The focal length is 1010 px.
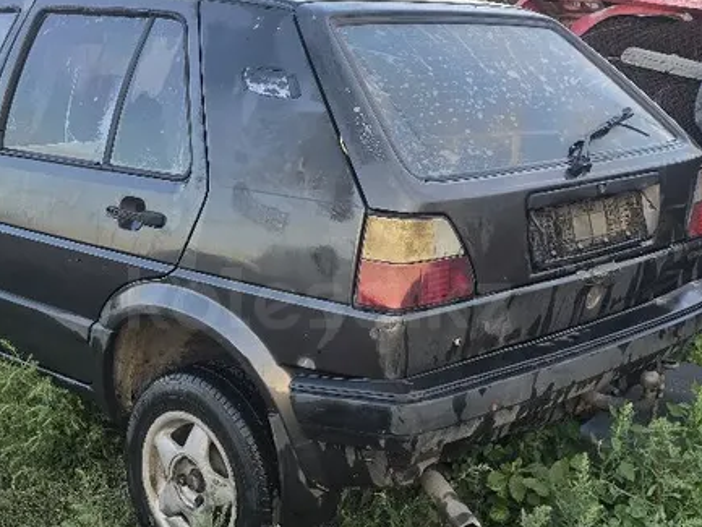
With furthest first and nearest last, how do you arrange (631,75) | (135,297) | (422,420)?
(631,75) → (135,297) → (422,420)

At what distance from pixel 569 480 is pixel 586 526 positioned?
0.33m

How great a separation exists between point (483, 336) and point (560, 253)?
0.39 m

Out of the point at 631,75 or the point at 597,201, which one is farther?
the point at 631,75

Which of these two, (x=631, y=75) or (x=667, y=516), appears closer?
(x=667, y=516)

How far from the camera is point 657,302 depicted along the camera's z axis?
3.32 metres

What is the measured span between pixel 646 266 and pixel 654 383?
1.49ft

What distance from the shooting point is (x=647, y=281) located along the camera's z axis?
3.25m

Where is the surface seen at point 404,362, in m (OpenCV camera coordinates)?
(0.14, 0.25, 2.58)

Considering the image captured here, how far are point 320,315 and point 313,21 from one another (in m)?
0.87

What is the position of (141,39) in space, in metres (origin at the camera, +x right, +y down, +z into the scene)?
(-0.68, -0.73, 3.29)

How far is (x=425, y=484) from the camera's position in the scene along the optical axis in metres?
2.87

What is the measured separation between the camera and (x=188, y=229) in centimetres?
292

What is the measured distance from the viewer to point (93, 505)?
11.1ft

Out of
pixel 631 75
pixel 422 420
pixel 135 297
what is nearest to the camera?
pixel 422 420

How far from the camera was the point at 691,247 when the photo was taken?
3456 millimetres

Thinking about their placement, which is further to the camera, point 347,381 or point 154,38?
point 154,38

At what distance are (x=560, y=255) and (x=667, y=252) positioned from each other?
22.7 inches

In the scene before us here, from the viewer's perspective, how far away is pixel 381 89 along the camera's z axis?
2.85 metres

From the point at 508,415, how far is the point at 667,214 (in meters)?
0.99

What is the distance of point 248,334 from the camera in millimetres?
2773

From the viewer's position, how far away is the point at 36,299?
3465 mm

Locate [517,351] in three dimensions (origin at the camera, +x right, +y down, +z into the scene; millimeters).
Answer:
(470, 247, 2846)
